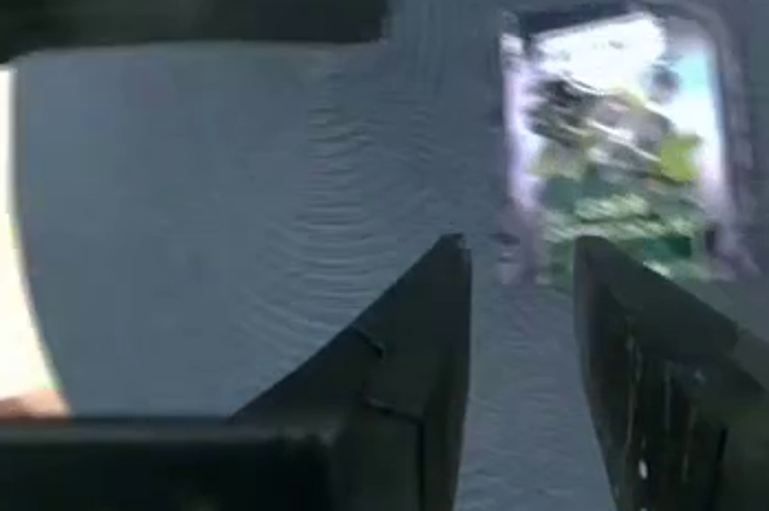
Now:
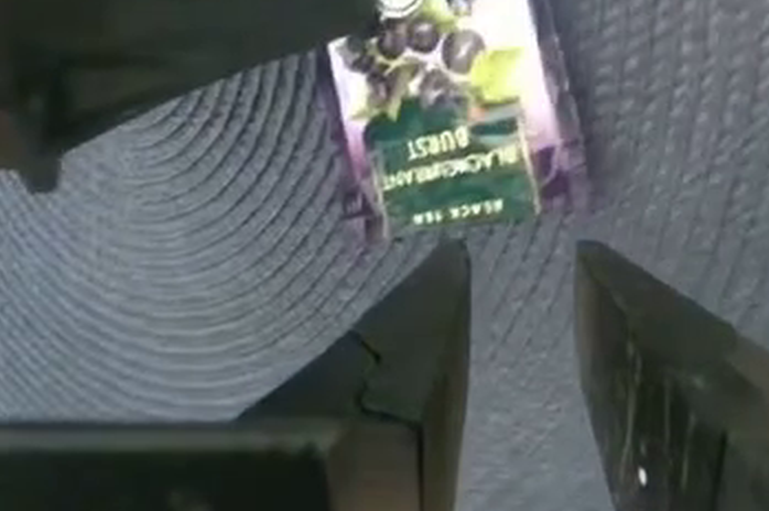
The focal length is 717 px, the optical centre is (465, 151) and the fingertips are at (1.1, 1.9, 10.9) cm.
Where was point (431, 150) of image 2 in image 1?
[603, 212]
